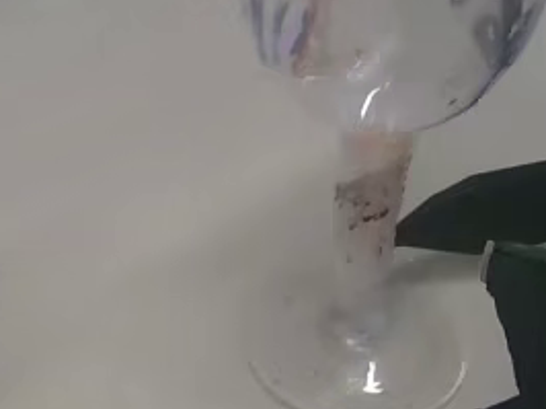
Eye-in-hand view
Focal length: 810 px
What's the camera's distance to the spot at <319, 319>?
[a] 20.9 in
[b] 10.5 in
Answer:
[b]
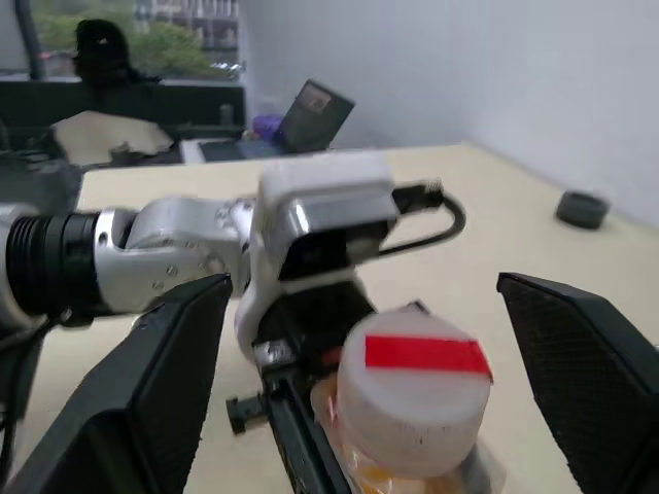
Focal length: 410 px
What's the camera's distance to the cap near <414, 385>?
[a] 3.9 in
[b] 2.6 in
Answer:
[a]
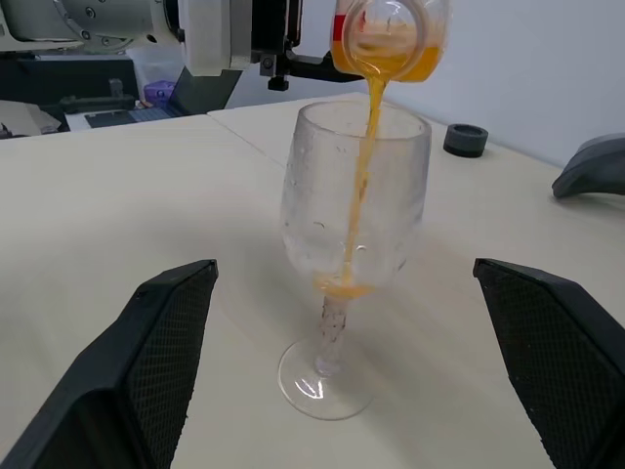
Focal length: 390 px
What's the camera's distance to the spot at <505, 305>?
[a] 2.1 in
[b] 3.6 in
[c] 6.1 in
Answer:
[b]
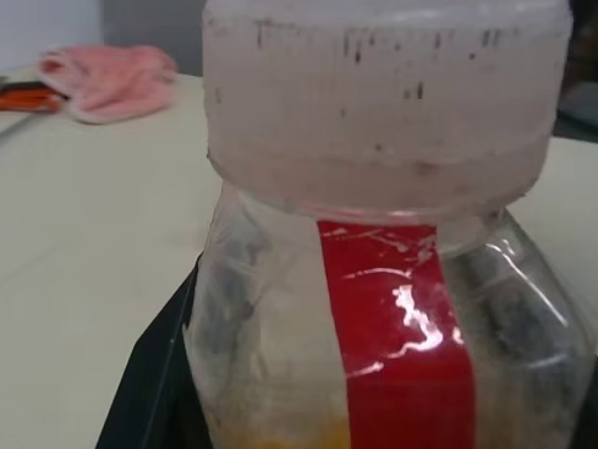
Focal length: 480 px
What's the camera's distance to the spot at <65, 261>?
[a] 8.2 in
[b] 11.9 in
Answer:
[b]
